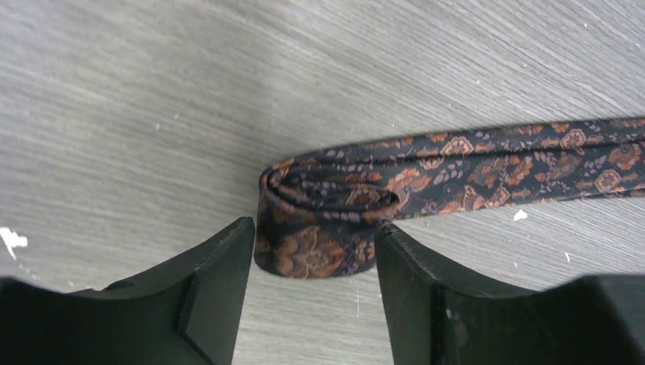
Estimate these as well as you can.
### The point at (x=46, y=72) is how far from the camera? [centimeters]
approximately 12.9 cm

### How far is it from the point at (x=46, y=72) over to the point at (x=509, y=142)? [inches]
approximately 9.1 in

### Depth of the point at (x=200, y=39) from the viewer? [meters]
approximately 0.141 m

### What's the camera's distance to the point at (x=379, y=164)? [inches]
approximately 6.7 in

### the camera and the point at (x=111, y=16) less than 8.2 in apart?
yep

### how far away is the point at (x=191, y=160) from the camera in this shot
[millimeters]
approximately 153 mm

